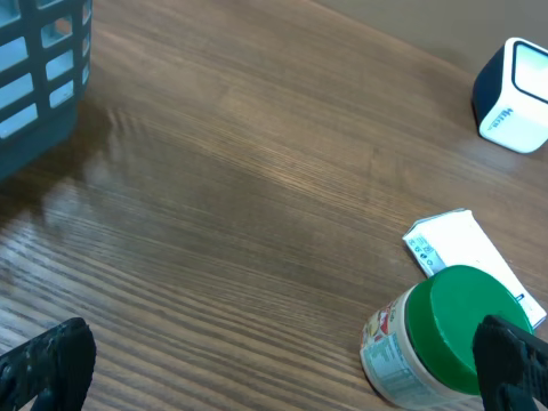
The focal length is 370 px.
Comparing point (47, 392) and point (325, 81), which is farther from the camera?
point (325, 81)

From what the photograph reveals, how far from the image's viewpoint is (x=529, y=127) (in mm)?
444

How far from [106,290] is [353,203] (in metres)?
0.210

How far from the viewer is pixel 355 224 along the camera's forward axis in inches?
12.57

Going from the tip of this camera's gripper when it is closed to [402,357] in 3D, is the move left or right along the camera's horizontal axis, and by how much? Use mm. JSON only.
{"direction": "right", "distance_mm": 69}

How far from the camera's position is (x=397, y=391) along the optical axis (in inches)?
8.61

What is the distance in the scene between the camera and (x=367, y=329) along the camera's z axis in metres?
0.249

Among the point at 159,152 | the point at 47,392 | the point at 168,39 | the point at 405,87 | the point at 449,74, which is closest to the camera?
the point at 47,392

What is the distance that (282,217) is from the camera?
0.300 m

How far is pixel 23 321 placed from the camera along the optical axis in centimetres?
20.7

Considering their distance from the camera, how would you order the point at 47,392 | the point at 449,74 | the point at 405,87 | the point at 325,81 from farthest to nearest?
the point at 449,74
the point at 405,87
the point at 325,81
the point at 47,392

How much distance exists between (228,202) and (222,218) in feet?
0.054

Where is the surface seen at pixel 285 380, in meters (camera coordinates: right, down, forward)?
(0.008, 0.108, 0.228)

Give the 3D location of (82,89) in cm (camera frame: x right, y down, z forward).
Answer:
(-13.0, -7.9, 25.5)

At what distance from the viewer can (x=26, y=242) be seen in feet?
0.759

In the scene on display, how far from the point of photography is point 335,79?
1.459 feet

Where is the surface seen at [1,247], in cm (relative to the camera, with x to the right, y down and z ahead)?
(-16.3, 2.5, 22.5)

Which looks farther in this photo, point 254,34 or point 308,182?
point 254,34

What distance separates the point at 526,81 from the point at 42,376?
545 millimetres

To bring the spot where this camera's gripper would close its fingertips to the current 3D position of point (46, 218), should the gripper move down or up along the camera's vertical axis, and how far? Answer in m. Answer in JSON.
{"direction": "up", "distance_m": 0.025}

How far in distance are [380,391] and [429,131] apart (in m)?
0.317

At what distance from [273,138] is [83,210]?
174mm

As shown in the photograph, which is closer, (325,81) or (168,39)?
(168,39)

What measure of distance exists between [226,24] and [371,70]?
0.194 m

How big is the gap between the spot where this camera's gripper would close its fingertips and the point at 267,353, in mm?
151

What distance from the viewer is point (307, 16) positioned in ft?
1.703

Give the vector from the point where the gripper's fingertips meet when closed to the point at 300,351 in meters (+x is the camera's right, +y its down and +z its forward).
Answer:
(0.015, 0.061, 0.146)
